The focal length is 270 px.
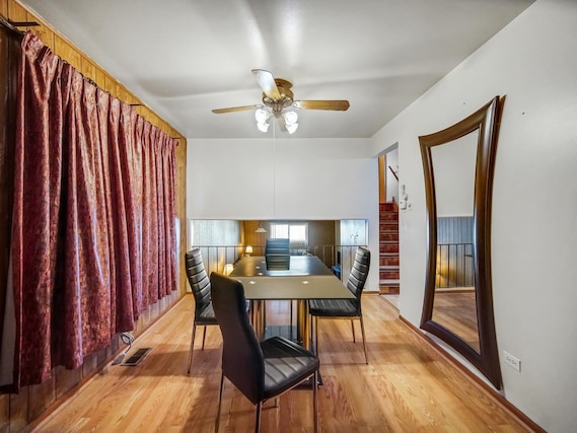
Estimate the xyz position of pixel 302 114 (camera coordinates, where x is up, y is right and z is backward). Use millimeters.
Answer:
(1255, 165, -3329)

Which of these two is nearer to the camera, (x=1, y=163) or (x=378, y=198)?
(x=1, y=163)

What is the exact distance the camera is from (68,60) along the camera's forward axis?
1.81m

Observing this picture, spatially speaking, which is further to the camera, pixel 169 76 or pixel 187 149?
pixel 187 149

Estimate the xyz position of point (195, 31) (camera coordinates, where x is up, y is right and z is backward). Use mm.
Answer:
(1223, -622, -1765)

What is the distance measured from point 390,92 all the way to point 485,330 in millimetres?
2241

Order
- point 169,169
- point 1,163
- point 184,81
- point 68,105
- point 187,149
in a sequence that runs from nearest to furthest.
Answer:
point 1,163 < point 68,105 < point 184,81 < point 169,169 < point 187,149

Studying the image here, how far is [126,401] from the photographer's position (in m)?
1.84

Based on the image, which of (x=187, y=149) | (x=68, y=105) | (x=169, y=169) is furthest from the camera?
(x=187, y=149)

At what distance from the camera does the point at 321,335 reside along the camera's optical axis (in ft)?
9.72

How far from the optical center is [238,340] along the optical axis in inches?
51.9

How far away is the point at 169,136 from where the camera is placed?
3539 mm

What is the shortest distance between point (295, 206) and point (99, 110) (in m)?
2.94

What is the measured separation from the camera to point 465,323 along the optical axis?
88.1 inches

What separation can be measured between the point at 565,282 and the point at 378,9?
71.6 inches

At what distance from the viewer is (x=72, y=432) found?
156 centimetres

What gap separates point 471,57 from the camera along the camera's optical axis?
2.16m

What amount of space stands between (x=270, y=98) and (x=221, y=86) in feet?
1.93

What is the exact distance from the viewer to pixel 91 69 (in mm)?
2059

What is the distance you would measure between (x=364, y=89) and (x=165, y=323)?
11.1ft

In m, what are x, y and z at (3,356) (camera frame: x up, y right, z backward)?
(-0.72, -1.46, -1.32)

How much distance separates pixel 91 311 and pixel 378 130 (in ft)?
13.1
